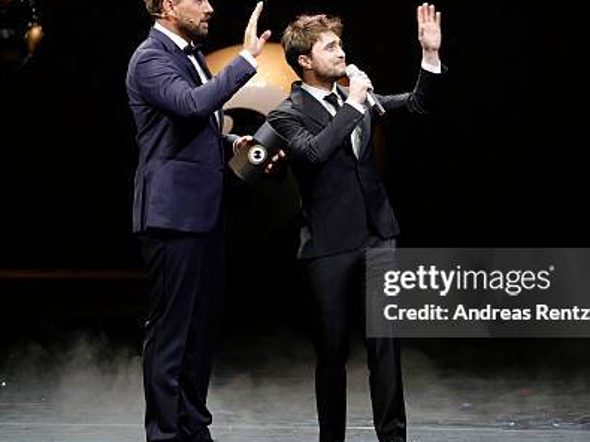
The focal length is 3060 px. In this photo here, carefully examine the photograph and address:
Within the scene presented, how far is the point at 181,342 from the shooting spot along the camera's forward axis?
9026mm

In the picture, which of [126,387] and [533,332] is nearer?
[126,387]

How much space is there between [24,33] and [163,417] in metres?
9.58

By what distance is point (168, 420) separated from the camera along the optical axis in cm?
890

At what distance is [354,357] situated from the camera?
15.8 metres

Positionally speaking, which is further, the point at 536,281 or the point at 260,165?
the point at 536,281

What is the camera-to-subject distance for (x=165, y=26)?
362 inches

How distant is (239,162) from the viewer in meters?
9.30

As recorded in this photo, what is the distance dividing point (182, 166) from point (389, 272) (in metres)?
0.81

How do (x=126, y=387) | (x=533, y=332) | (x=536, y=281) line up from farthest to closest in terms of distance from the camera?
(x=536, y=281) → (x=533, y=332) → (x=126, y=387)

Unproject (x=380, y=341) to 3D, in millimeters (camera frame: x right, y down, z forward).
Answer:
(256, 362, 9192)

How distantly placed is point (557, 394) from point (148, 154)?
409cm

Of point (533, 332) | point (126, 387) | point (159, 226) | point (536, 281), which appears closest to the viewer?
point (159, 226)

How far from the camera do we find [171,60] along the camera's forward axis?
29.5 feet

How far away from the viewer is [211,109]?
28.5 ft

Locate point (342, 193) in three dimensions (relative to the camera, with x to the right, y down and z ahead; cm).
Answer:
(15, -8, 931)

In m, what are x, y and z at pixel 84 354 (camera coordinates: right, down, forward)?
(-1.07, 0.68, 15.57)

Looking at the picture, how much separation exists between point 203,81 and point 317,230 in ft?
1.88

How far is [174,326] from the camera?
9026mm

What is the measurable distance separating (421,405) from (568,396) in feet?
2.49

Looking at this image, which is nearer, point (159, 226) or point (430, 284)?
point (159, 226)

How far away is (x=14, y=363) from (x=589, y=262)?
880cm

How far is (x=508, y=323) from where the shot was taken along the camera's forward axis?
1887 centimetres
